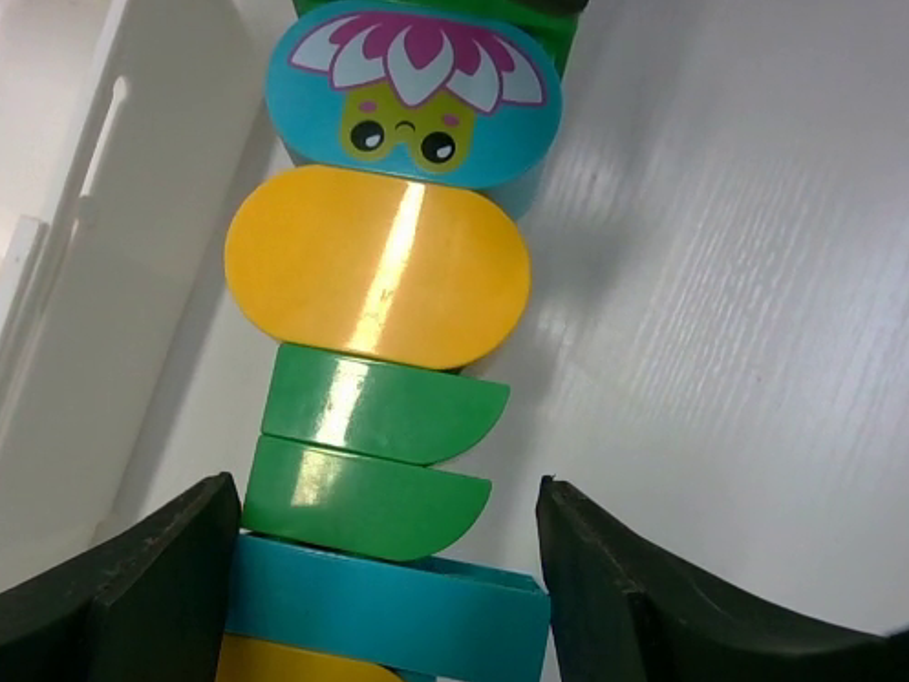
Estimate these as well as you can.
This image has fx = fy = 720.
> Can you estimate how wide the yellow rounded brick near (364, 264) actually is?
roughly 3.7 cm
> The yellow rounded brick near (364, 264) is how far from the camera?
roughly 14.2 cm
> I'd like the real length of the yellow rounded brick near (364, 264), please.
roughly 6.1 cm
